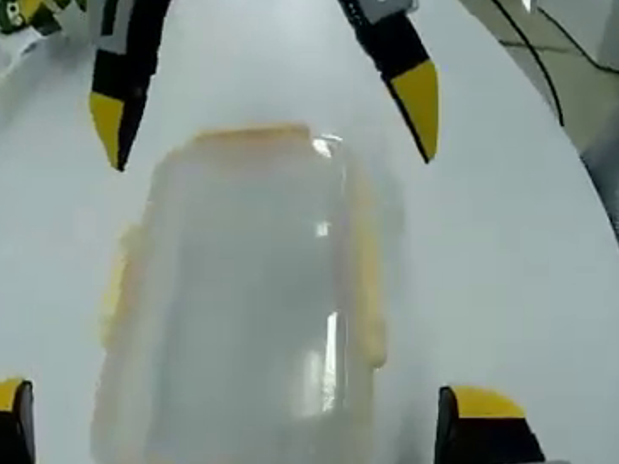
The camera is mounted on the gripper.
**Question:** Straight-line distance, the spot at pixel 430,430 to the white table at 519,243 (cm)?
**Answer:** 13.7 cm

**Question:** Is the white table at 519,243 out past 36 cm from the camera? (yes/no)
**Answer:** No

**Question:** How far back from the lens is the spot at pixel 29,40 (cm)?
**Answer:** 58.8 cm

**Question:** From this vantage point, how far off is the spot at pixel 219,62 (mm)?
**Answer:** 367 mm

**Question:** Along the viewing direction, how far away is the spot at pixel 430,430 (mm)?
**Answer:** 170 mm

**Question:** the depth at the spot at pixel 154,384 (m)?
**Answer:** 0.191 m

